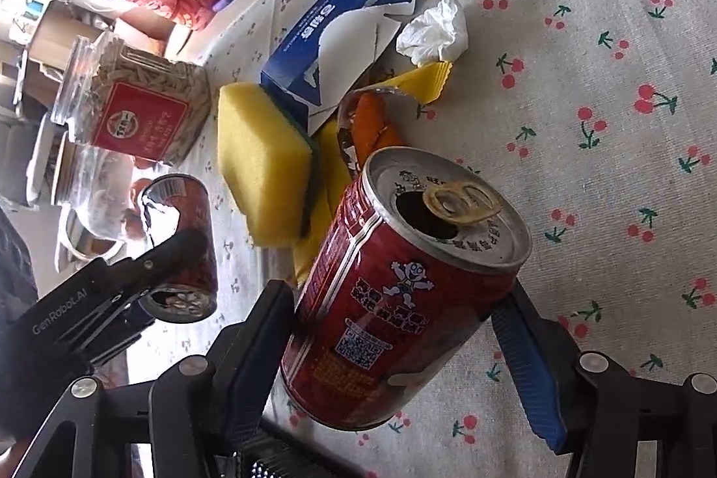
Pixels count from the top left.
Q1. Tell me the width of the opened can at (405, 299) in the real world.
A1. 5 cm.

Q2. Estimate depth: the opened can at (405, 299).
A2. 9 cm.

